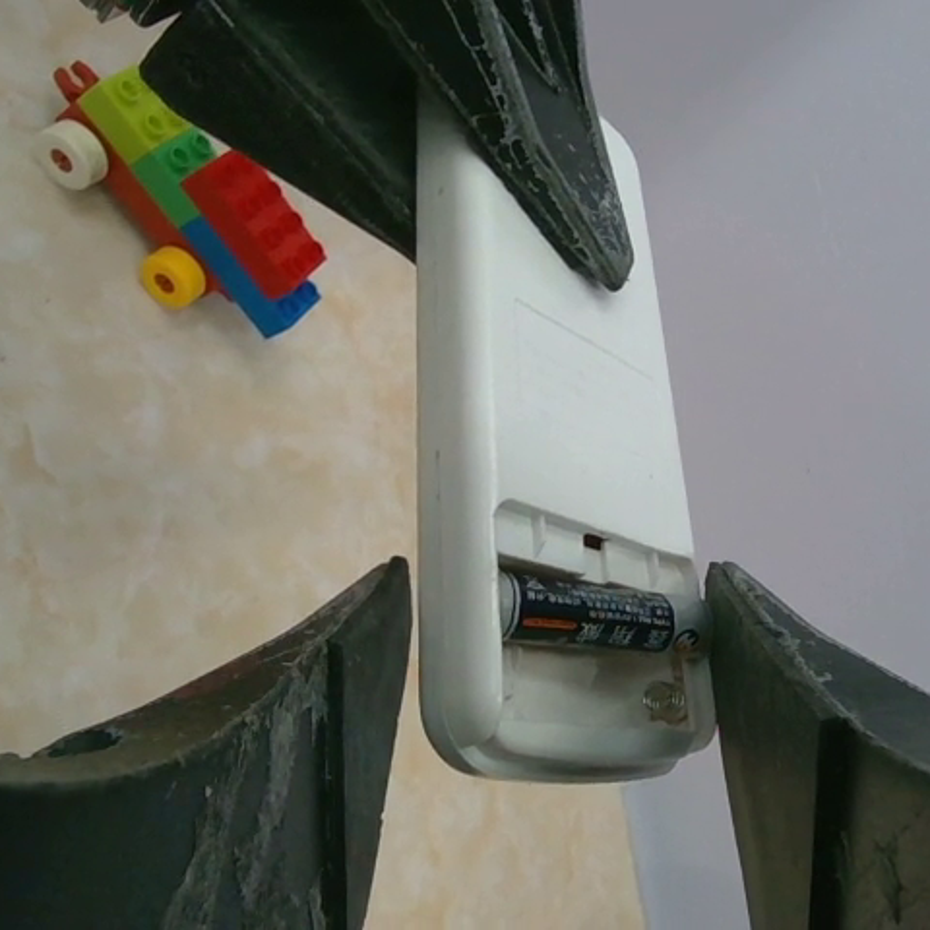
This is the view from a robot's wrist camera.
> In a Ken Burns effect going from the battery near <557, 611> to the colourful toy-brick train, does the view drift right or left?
left
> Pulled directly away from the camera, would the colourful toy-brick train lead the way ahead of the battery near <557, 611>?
yes
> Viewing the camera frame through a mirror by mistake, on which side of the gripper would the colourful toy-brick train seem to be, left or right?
right
